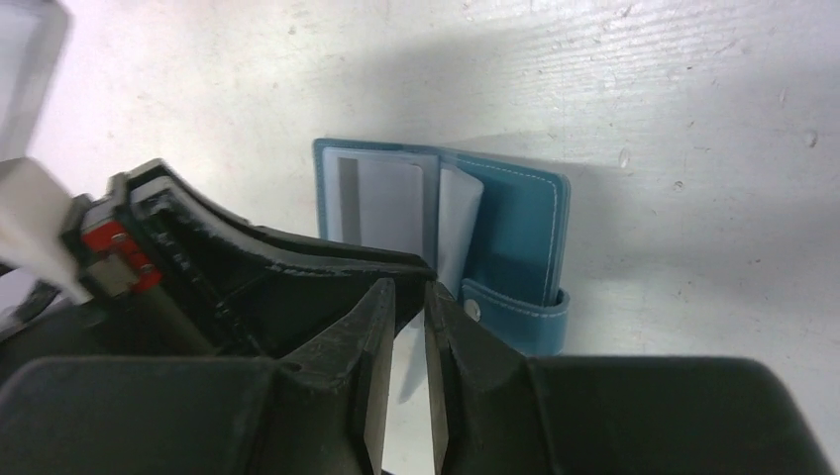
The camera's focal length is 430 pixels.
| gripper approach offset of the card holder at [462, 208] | 2 inches |
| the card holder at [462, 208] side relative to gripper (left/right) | right |
